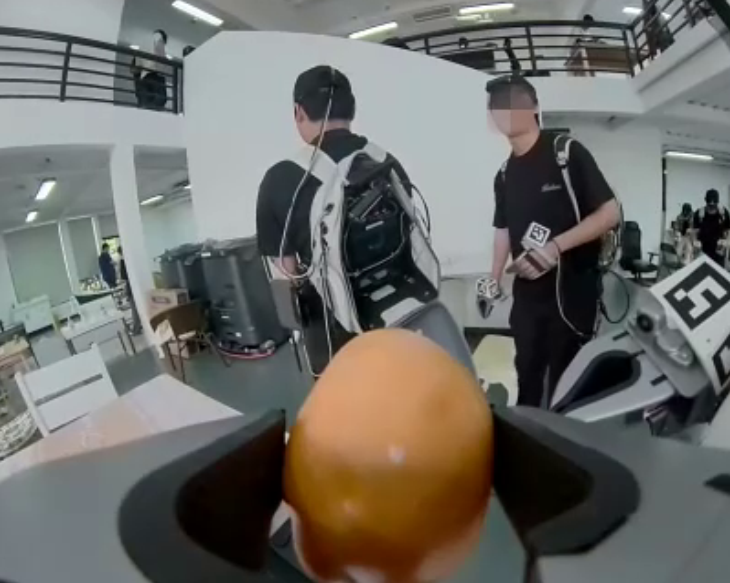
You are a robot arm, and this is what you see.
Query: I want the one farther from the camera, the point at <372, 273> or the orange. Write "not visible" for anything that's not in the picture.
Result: point at <372, 273>
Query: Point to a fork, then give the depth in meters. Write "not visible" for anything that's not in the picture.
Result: not visible
